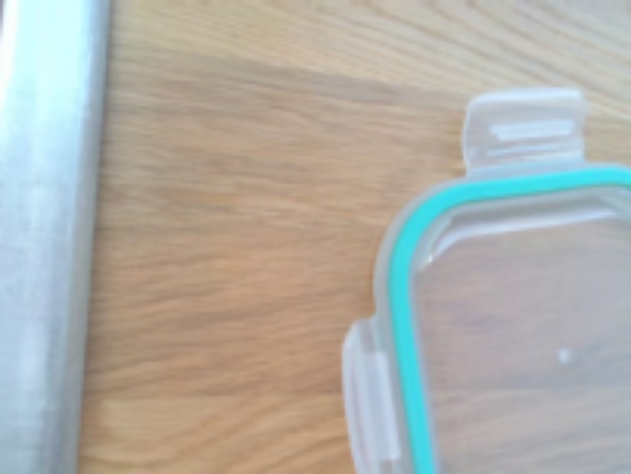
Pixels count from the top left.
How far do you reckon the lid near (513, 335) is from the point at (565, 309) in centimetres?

2.4 centimeters.

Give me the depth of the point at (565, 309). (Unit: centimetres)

21.5 centimeters.

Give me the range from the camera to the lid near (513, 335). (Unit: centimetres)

20.7 centimeters.

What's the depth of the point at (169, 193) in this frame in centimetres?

17.4 centimeters.

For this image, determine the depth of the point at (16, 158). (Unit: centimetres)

15.5 centimeters.

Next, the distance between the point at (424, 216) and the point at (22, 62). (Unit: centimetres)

12.7 centimeters.

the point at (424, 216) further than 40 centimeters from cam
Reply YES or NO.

NO.

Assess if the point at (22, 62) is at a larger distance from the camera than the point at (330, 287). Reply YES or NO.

NO.

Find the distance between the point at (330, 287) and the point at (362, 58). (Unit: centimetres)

7.7 centimeters.

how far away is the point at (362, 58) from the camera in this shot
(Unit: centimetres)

19.8 centimeters.

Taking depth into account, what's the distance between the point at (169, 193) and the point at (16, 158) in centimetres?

4.0 centimeters.

